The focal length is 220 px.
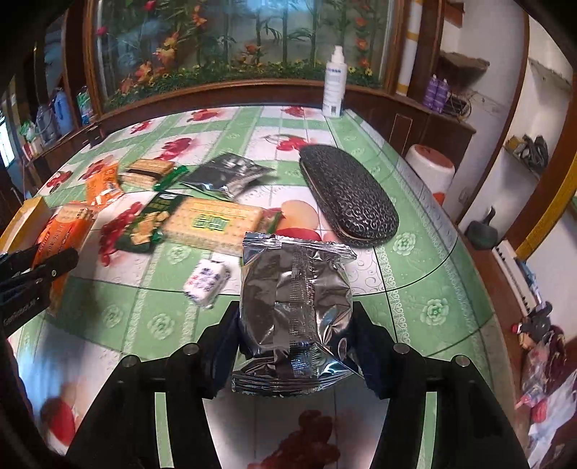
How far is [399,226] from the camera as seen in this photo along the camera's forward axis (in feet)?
0.61

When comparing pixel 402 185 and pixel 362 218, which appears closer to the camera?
pixel 362 218

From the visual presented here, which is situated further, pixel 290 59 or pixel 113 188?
pixel 290 59

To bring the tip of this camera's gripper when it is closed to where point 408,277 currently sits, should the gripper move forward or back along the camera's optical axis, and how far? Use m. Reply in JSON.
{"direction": "forward", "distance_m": 0.026}

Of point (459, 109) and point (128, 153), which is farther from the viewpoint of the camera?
point (459, 109)

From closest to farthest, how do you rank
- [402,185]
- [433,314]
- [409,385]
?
1. [409,385]
2. [433,314]
3. [402,185]

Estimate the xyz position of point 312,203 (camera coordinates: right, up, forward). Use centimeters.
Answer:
(1.9, 4.6, 22.6)

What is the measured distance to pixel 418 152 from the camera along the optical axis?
2.969 feet

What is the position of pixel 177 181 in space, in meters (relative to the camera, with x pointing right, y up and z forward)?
(-0.149, 0.085, 0.246)

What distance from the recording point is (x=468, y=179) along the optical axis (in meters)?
1.10

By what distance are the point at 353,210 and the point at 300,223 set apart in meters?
0.06

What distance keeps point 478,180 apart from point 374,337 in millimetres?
1594

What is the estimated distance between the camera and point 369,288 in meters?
0.16

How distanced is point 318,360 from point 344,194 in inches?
5.30

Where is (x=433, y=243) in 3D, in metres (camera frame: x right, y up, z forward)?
(0.108, 0.004, 0.149)

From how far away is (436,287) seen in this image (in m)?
0.13

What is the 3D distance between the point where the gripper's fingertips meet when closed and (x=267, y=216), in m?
0.09

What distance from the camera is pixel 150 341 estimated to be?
0.410 ft

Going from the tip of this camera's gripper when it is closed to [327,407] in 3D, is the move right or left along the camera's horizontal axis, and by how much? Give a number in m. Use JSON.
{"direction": "right", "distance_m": 0.019}

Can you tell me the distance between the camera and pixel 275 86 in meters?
0.92

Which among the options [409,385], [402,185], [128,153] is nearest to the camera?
[409,385]

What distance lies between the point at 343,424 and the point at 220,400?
0.08m

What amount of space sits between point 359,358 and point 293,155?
27.6 cm

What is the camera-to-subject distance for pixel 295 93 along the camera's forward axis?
0.95 metres

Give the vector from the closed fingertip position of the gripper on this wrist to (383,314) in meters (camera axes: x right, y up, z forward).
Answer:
(0.063, -0.011, 0.018)

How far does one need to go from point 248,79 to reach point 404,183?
1131mm

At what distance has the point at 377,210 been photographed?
174 mm
